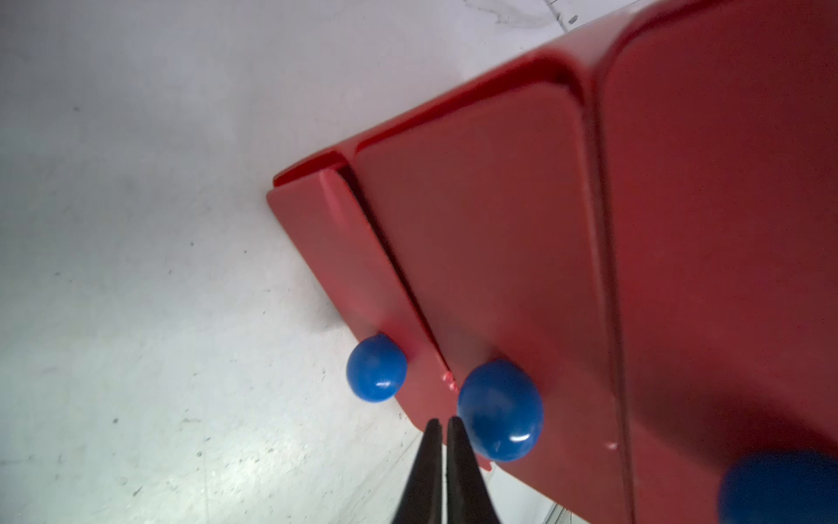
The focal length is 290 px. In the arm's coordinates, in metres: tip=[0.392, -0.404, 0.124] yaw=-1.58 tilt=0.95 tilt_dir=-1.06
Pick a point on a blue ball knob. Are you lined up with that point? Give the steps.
Blue ball knob: at (499, 402)
Spot straight below the gripper: (287, 355)
Gap right in the picture ≈ 0.018 m
Gap up in the picture ≈ 0.006 m (as if seen from straight overhead; perspective puts the point's pixel below the landing spot)
Picture right, in the arm's axes = (cos(yaw), sin(yaw)) = (cos(-1.58), sin(-1.58)) = (-0.009, -1.000)
Picture up, in the arm's axes = (-sin(yaw), cos(yaw)) = (1.000, -0.009)
Move = gap right * picture right + gap up * picture up = 0.018 * (-0.009, -1.000) + 0.006 * (1.000, -0.009) = (0.006, -0.018) m
New position = tip + move = (0.392, -0.404) + (0.006, -0.018) = (0.398, -0.422) m
Distance to move = sqrt(0.006^2 + (-0.018)^2) = 0.019 m
Lined up (within 0.02 m)? 0.019 < 0.02, so yes
